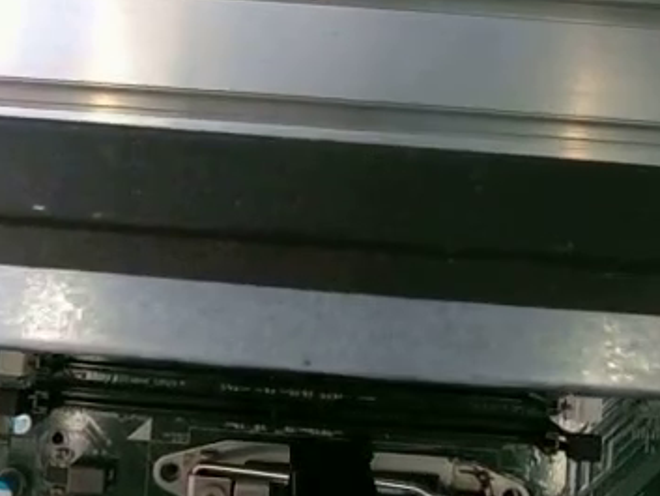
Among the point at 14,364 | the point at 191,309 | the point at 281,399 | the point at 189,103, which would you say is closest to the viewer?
the point at 191,309

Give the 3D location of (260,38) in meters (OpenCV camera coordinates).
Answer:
(-0.022, -0.067, 0.232)

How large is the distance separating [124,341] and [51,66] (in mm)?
193

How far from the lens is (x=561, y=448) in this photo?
0.674 ft

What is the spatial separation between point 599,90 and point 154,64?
0.463 ft

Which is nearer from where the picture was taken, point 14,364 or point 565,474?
point 14,364

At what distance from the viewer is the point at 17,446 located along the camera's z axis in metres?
0.205

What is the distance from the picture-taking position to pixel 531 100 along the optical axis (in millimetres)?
236

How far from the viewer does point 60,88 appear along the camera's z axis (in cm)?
22.8

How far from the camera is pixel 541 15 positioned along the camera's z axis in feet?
0.778

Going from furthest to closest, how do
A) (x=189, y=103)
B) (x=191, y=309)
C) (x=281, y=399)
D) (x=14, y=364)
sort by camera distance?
(x=189, y=103) > (x=281, y=399) > (x=14, y=364) > (x=191, y=309)

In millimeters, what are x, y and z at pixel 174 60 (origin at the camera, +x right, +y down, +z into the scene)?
(-49, -59, 230)

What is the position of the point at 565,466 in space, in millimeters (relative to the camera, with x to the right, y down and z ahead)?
(64, 60, 213)

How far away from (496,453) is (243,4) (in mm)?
154

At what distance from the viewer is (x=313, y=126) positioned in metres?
0.232

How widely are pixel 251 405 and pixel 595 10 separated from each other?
0.163 m

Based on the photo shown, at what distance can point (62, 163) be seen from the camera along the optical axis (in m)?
0.058

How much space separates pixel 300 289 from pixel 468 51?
0.194 meters

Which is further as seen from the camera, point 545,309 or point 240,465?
point 240,465

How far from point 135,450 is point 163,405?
1.5cm

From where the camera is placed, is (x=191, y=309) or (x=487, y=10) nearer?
(x=191, y=309)

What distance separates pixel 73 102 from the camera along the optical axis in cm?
22.8

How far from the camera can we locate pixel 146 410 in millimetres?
206
